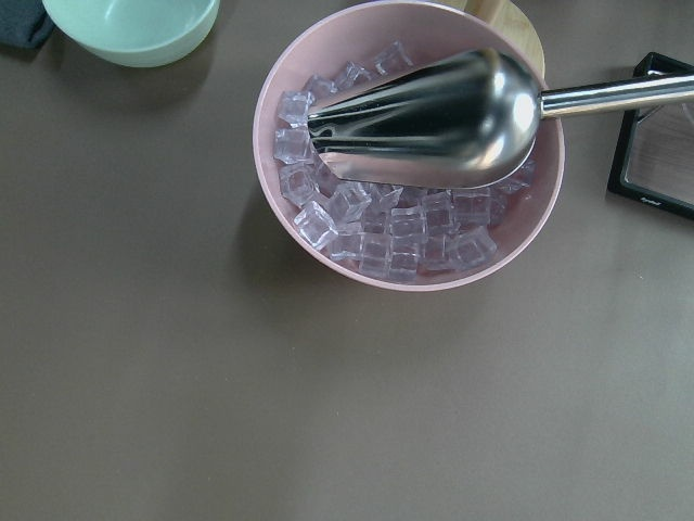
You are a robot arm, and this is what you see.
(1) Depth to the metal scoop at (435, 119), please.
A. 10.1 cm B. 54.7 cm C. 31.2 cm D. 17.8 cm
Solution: C
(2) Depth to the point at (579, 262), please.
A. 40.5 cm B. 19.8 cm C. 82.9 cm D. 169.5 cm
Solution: A
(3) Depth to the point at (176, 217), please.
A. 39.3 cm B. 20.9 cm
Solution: A
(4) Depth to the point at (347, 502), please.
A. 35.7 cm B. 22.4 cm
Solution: A
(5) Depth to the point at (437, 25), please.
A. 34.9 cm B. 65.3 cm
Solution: A
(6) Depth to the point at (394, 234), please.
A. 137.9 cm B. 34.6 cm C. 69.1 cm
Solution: B
